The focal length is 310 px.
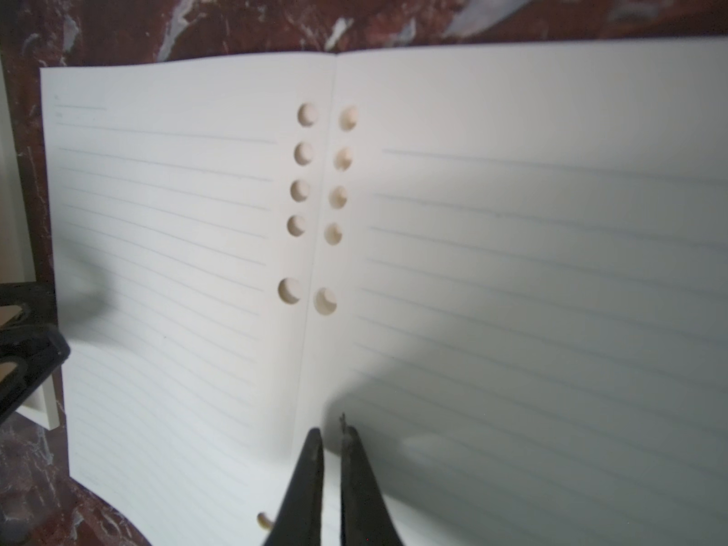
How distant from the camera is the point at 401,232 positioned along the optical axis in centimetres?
8.3

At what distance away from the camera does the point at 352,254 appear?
88 millimetres

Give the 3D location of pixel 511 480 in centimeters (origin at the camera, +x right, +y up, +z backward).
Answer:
(3.8, -5.0, -8.5)

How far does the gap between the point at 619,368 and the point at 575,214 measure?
3.3 cm

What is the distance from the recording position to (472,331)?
0.268 feet

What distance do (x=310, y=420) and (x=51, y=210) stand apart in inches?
6.31

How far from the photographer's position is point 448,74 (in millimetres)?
75

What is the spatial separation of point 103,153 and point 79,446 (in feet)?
0.526

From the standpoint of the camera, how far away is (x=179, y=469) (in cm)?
13.0

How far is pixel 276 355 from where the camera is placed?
0.103m

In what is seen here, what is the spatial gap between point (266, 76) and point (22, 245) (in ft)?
0.569

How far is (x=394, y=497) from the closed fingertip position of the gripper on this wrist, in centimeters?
2.5

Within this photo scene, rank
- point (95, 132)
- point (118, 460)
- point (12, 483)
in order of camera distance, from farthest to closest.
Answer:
point (12, 483)
point (118, 460)
point (95, 132)

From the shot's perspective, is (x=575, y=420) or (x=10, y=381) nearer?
(x=575, y=420)

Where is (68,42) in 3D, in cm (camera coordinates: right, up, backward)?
(-12.6, 9.1, -11.6)

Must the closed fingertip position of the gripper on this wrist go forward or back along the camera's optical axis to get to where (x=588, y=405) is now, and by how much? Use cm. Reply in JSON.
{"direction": "back", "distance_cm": 1.8}

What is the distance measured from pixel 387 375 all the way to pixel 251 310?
5.0 centimetres

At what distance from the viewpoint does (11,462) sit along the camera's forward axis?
0.206 metres

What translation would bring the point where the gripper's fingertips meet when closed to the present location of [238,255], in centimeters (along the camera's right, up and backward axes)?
(-3.3, 5.5, -0.5)

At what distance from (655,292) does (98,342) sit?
0.665 ft

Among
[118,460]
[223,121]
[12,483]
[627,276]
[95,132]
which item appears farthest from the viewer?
[12,483]

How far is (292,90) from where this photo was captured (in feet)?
0.286

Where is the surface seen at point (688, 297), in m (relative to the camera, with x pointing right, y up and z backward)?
(0.064, -0.004, -0.069)

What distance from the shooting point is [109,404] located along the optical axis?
143 mm

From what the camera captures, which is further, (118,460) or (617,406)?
(118,460)

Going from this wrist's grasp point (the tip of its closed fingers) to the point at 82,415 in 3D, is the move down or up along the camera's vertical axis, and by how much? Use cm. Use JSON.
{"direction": "down", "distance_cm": 2.5}

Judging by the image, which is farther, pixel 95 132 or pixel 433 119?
pixel 95 132
